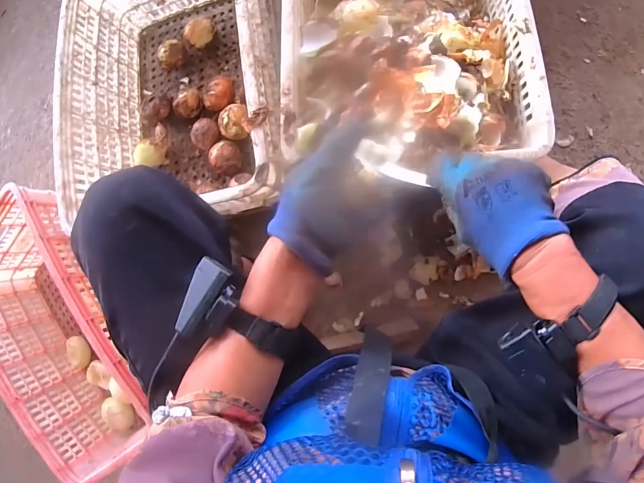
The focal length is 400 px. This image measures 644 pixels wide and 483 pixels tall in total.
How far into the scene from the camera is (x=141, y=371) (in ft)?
1.17

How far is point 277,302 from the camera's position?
1.106 feet

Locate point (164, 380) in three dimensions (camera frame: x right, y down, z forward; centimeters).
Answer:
(-15.3, 13.2, 34.9)

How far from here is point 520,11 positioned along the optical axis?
430 mm

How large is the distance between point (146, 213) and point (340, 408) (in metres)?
0.24

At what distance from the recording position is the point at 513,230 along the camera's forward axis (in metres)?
0.30

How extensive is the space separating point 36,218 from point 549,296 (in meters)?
0.72

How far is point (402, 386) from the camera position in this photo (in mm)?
343

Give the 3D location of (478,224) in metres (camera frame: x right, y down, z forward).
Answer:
(0.127, -0.013, 0.311)

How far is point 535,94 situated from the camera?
17.31 inches

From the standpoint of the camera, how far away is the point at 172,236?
36.2 centimetres

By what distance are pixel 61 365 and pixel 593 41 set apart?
4.535 ft

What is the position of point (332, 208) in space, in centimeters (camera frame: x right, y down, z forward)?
(1.0, -3.0, 36.7)

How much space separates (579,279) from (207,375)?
1.042 ft

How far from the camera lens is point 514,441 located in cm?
34.1

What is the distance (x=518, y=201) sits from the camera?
0.30 meters

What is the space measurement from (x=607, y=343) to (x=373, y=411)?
0.20 m
